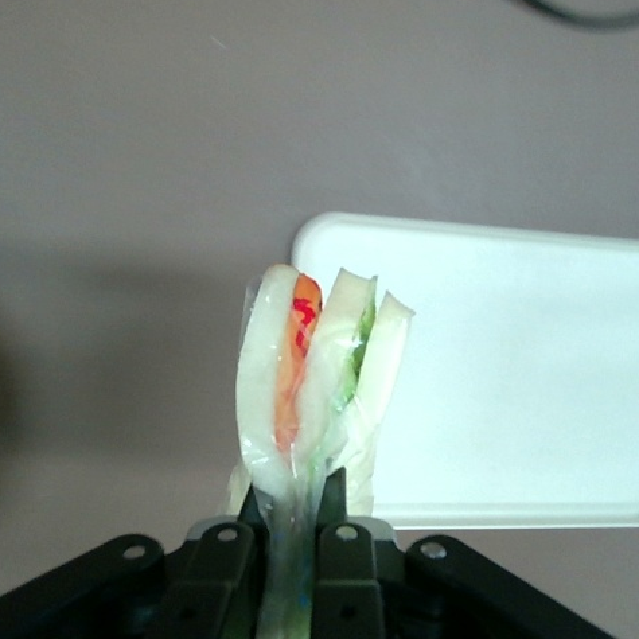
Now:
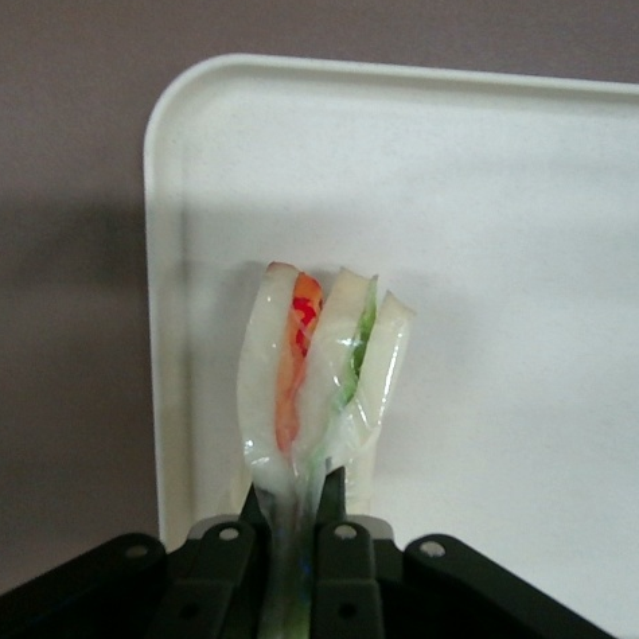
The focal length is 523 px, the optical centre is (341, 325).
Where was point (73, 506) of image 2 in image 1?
hidden
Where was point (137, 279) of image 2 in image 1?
hidden
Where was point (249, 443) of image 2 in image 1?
moved
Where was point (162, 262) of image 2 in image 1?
hidden
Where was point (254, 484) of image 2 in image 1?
on the gripper
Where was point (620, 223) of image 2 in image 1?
[506, 288]
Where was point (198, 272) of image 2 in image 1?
hidden
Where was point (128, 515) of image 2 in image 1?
hidden
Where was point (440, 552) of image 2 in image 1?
on the gripper
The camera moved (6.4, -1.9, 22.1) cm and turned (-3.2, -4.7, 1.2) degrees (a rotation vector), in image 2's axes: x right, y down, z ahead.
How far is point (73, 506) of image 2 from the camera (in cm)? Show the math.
Match in image 1: hidden, so can't triangulate
Depth ≈ 21.7 cm
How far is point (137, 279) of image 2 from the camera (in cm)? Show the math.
Match in image 1: hidden, so can't triangulate
Depth ≈ 19.5 cm
